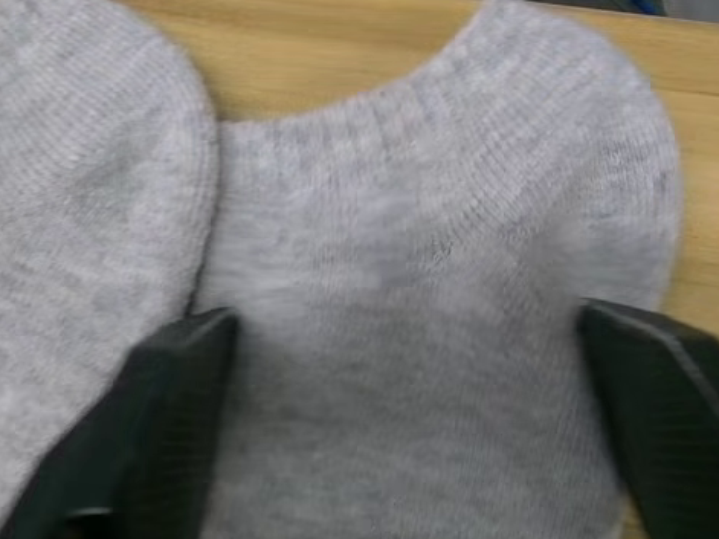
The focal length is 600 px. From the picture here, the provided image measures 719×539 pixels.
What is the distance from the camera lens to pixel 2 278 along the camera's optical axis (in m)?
0.102

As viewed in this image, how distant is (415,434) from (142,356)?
0.043 m

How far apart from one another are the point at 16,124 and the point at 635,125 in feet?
0.380

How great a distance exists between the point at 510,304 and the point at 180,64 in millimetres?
76

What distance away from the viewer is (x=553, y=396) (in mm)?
95

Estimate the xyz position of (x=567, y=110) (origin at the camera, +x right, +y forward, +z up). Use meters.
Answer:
(0.038, 0.109, 0.029)

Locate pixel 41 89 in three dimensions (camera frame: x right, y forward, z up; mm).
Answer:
(-61, 113, 35)

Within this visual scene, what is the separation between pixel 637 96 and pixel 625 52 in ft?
0.035

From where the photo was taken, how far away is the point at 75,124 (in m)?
0.109

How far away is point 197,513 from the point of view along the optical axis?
0.082m

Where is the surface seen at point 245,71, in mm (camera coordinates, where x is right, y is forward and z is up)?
(-23, 121, 40)

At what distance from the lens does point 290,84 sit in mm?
120

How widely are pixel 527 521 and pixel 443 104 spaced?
0.235 ft

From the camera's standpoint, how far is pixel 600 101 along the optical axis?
11.0 cm

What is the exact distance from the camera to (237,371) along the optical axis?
0.096 metres

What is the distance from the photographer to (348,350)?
3.79 inches

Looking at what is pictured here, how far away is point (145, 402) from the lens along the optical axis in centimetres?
6.9

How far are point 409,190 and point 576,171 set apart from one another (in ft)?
0.099
